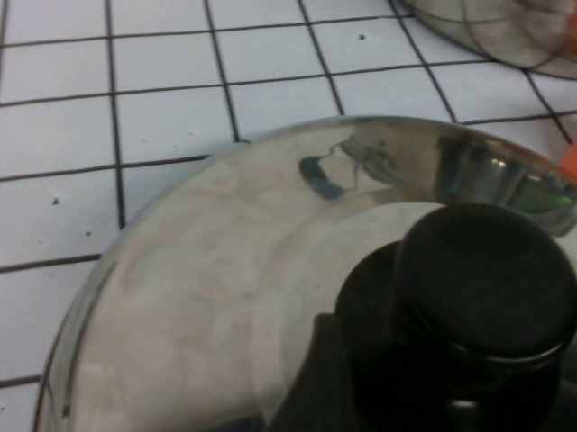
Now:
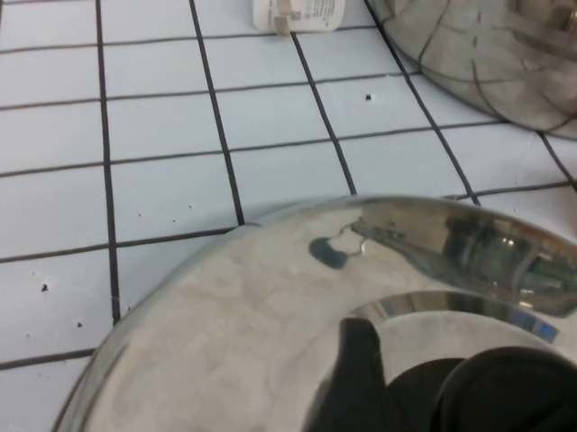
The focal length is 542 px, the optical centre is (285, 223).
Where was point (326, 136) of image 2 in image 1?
[321, 72]
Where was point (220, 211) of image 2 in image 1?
[219, 137]
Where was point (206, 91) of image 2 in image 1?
[207, 30]
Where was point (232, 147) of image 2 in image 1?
[231, 81]
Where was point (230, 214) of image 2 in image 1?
[228, 140]
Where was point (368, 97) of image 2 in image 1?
[362, 37]
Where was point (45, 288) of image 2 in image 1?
[56, 202]
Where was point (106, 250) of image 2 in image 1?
[112, 170]
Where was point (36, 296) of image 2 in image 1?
[47, 208]
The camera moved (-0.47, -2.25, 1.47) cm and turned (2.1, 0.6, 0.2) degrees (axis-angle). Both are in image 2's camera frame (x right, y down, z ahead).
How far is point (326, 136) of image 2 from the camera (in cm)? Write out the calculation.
Match in image 1: (321, 72)
Lens distortion: small
Without the rotation = (321, 72) rotated by (-2.1, -0.6, -0.2) degrees = (315, 93)
Parallax in y = 93 - 136 = -43 px
Pixels from centre = 93 - 223 = -130 px
Depth = (focal length · move down - pixels from centre · move ahead) / parallax = (542 · (-2.25) - (-130) · 1.47) / (-43) = (-1219.5 - (-191.1)) / (-43) = -1028.4 / (-43) = 23.9 cm
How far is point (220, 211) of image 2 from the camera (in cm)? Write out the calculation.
Match in image 1: (219, 137)
Lens distortion: small
Without the rotation = (219, 137) rotated by (-2.1, -0.6, -0.2) degrees = (213, 157)
Parallax in y = 157 - 211 = -54 px
Pixels from centre = 157 - 223 = -66 px
Depth = (focal length · move down - pixels from centre · move ahead) / parallax = (542 · (-2.25) - (-66) · 1.47) / (-54) = (-1219.5 - (-97.02)) / (-54) = -1122.48 / (-54) = 20.8 cm
